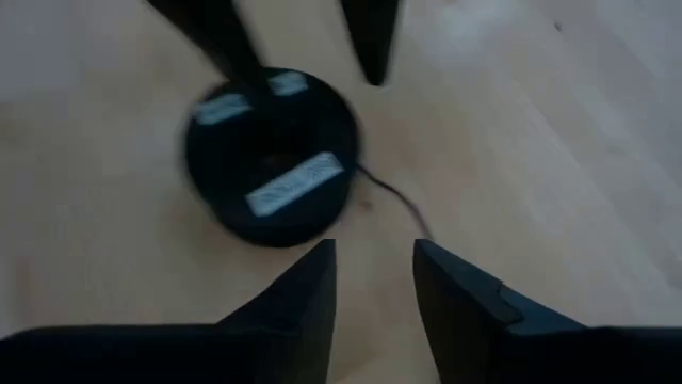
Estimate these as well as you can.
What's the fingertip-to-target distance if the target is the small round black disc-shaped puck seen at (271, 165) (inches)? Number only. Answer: 2.2
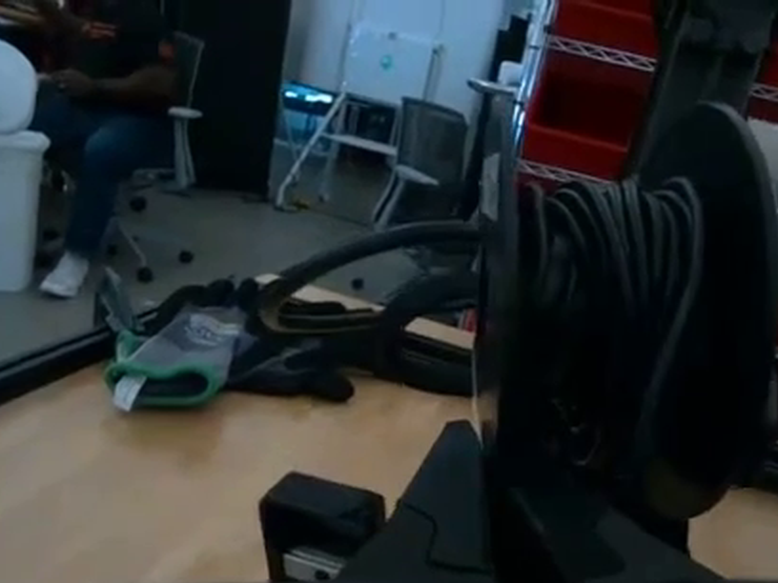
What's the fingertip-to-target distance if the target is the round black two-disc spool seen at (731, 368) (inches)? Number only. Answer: 1.6
